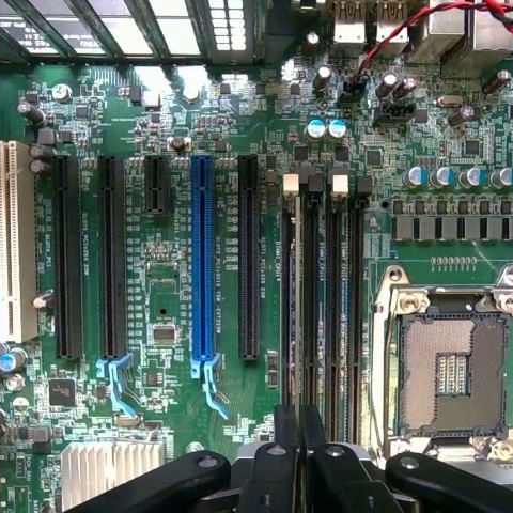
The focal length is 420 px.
(1) For a person standing where the camera is and facing the same way, which hand, left or right, is farther from the empty CPU socket at x=452, y=369?
Solution: left
(2) If the camera were centred on the empty CPU socket at x=452, y=369 and should pan to centre the ram at x=300, y=320, which pan direction would be an error, left or right?
Solution: right
